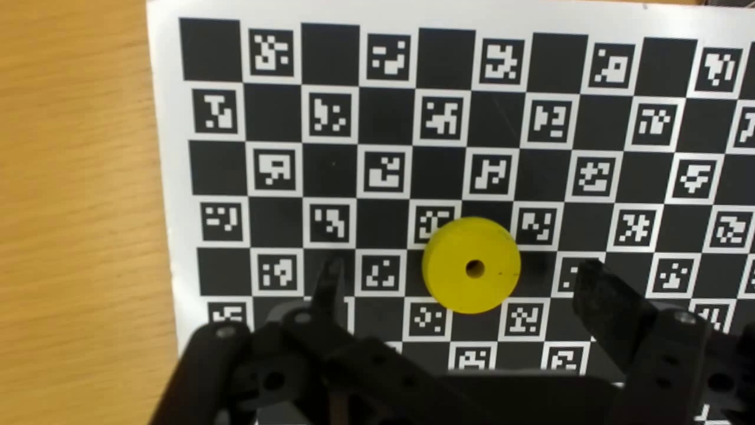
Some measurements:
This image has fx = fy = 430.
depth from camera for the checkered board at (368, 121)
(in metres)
0.151 metres.

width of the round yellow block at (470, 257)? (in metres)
0.036 metres.

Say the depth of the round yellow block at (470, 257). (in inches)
6.2 inches.

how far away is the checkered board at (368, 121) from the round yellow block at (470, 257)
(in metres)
0.061 metres.

